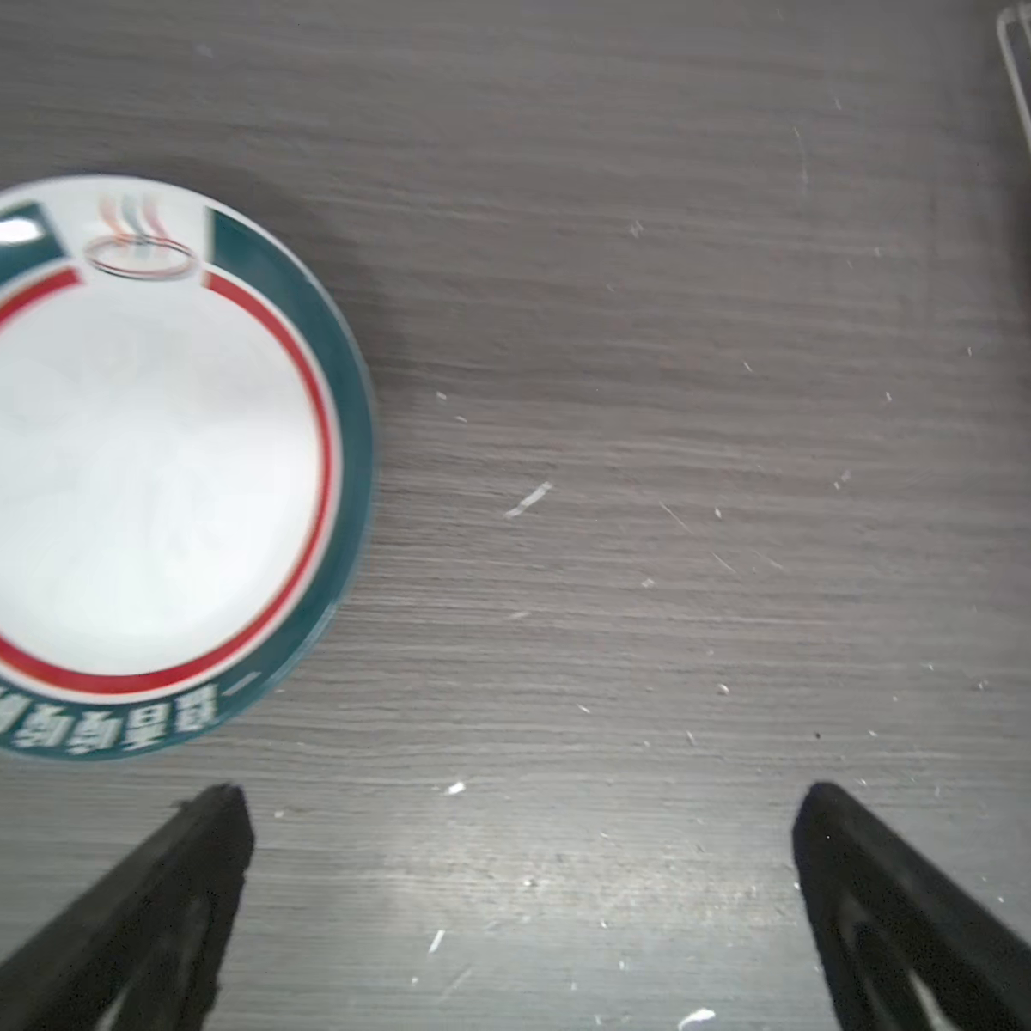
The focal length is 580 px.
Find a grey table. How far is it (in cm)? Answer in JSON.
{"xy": [561, 402], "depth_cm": 25.3}
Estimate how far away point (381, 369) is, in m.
0.249
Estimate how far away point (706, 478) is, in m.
0.255
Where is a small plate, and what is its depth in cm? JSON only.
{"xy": [88, 465], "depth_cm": 22.9}
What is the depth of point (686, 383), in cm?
25.7
